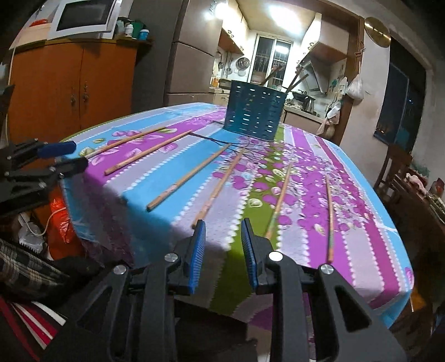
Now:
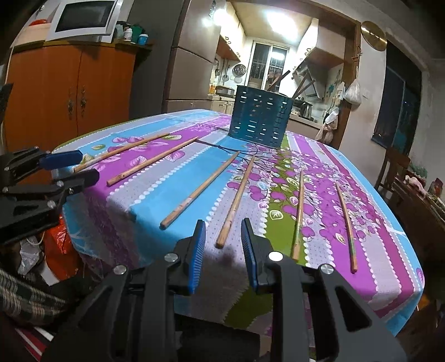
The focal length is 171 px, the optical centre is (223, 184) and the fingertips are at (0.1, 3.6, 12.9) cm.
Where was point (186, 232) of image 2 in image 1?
[168, 214]
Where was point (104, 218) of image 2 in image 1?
[102, 204]
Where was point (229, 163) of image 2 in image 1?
[218, 155]
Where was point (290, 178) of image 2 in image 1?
[277, 169]
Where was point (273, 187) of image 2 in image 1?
[257, 177]
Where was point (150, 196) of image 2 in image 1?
[141, 183]
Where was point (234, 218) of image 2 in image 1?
[212, 204]
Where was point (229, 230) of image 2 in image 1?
[206, 214]
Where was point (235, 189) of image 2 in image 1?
[219, 178]
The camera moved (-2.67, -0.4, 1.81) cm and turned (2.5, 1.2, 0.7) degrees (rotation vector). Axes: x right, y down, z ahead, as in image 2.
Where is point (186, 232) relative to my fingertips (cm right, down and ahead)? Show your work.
In image 1: (168, 214)
Lens distortion: too large to triangulate
Depth by eye ≈ 14.6 cm
Right of the camera ≈ -3.3 cm
Down from the camera ≈ 4.3 cm
Offset = (right, down, depth) - fingertips = (-3.3, 4.3, 14.6) - (0.1, 3.6, 12.9) = (-3.4, 0.7, 1.7) cm
If I closed now, would that point be between the fingertips? maybe
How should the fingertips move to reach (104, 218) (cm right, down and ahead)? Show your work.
In image 1: (102, 204)
Lens distortion: too large to triangulate
Depth by eye ≈ 17.3 cm
Right of the camera ≈ -14.9 cm
Down from the camera ≈ 4.3 cm
Offset = (right, down, depth) - fingertips = (-14.9, 4.3, 17.3) - (0.1, 3.6, 12.9) = (-15.0, 0.7, 4.4) cm
If I closed now, would that point be between the fingertips? no
